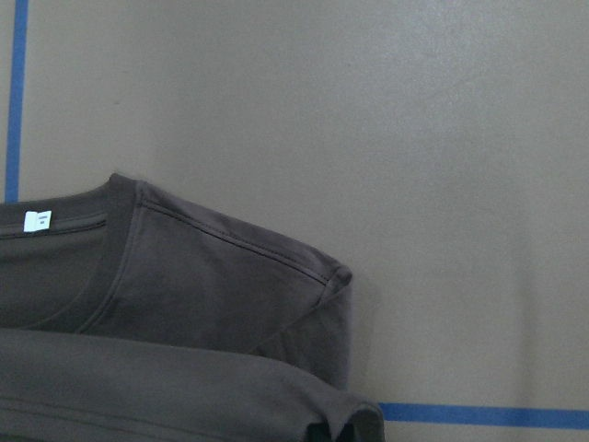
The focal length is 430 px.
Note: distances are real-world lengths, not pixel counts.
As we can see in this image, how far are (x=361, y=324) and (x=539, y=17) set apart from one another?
0.20m

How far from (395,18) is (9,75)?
0.26 m

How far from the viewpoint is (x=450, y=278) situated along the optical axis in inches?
9.40

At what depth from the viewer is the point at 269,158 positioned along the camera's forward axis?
25.9 cm

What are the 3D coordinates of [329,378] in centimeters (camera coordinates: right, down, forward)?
(1.9, 8.9, 23.9)

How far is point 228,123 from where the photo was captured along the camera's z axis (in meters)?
0.26

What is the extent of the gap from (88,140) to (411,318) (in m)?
0.23

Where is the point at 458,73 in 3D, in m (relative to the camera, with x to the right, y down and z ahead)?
(0.095, -0.085, 0.248)

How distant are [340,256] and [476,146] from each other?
9.9cm

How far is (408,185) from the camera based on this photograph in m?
0.25

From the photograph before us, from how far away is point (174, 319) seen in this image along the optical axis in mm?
255

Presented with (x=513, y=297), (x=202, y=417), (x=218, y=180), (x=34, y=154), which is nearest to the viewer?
(x=202, y=417)

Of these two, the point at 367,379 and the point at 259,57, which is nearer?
the point at 367,379

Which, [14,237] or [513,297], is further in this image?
[14,237]

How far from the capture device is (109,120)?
0.909 feet

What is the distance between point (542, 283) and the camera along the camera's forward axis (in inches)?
9.13

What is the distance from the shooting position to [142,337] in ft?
0.84

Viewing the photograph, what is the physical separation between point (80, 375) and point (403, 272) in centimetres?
17.1

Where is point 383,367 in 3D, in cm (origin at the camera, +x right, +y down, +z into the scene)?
(4.9, 8.3, 24.0)

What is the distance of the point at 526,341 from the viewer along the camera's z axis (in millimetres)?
230

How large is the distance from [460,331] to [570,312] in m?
0.06

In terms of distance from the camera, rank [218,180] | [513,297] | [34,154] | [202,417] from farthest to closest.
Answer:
[34,154] → [218,180] → [513,297] → [202,417]

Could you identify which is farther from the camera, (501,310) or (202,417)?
(501,310)
